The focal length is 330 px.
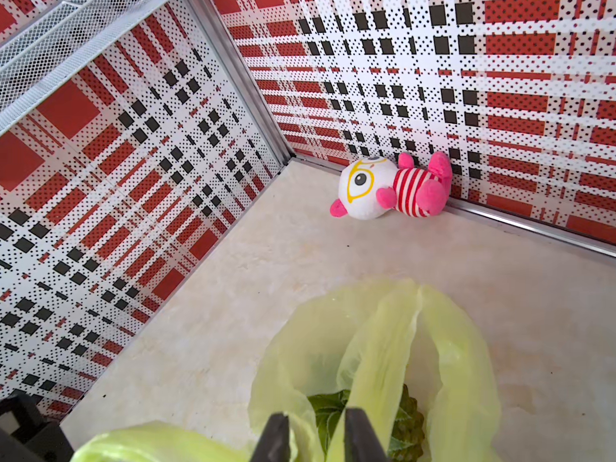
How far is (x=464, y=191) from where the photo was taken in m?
0.586

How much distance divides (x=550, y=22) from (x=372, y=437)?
1.335 feet

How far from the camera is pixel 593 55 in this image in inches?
12.86

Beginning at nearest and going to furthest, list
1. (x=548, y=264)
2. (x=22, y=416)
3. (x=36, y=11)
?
(x=22, y=416) < (x=548, y=264) < (x=36, y=11)

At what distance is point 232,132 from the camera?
2.533 feet

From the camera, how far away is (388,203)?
1.738 ft

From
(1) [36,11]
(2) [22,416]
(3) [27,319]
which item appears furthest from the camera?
(3) [27,319]

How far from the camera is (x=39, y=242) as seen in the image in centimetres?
58.3

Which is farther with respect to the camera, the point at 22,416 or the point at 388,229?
the point at 388,229

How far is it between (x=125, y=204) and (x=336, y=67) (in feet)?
1.508

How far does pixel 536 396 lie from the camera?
0.365 m

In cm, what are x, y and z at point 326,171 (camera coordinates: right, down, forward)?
(4.2, -12.0, 74.2)

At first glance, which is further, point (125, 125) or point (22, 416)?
point (125, 125)

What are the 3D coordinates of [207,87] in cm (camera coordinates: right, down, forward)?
(-20.5, -27.3, 70.2)

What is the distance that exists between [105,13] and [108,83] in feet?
0.325

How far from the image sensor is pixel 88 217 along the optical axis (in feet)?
2.040

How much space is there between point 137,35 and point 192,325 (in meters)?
0.488

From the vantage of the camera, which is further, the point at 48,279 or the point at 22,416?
the point at 48,279

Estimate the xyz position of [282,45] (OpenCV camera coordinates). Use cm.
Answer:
(-4.3, -30.2, 60.3)

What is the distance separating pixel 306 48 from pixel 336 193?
0.249 meters

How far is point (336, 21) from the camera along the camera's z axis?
49.2 centimetres

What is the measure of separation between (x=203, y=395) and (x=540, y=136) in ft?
1.964

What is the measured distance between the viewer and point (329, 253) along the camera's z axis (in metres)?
0.604
